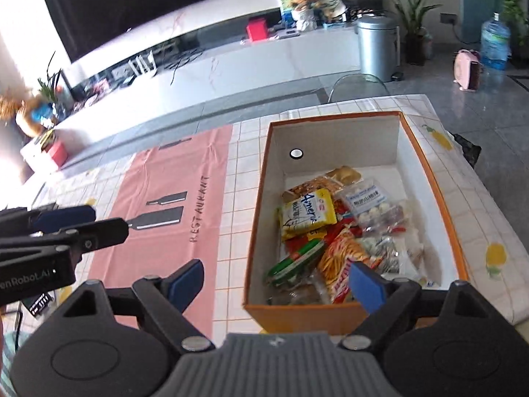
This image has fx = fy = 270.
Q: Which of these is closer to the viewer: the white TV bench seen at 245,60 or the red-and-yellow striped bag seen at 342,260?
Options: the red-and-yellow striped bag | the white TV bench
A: the red-and-yellow striped bag
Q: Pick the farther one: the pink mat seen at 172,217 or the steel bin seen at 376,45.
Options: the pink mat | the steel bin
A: the steel bin
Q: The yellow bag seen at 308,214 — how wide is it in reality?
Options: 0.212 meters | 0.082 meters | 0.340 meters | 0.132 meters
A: 0.082 meters
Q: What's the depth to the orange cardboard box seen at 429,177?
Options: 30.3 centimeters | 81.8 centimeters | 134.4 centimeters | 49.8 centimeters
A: 30.3 centimeters
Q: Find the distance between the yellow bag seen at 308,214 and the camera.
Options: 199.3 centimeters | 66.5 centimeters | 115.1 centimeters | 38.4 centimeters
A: 38.4 centimeters
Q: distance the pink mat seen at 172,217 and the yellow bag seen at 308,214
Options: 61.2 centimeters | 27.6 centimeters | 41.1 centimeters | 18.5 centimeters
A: 27.6 centimeters
